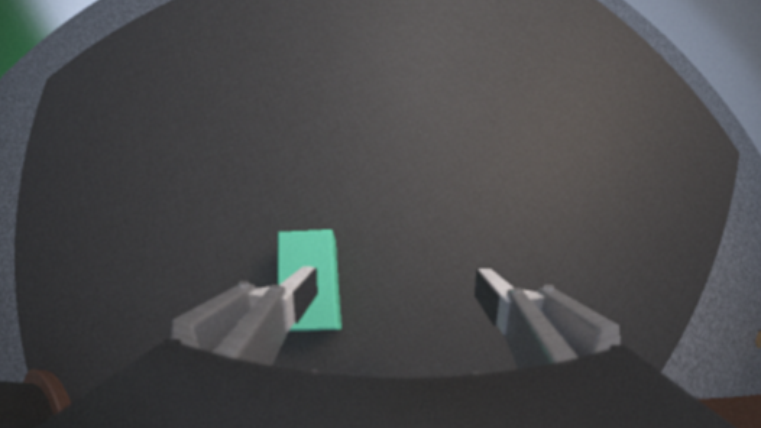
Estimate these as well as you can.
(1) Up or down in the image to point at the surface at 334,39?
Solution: up
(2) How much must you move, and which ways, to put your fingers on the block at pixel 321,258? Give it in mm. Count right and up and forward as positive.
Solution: -49, 2, 39
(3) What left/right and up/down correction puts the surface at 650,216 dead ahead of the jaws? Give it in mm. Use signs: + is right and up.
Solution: 287, 10
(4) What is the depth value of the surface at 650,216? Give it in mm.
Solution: 257
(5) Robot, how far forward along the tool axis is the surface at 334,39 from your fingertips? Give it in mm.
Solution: 190
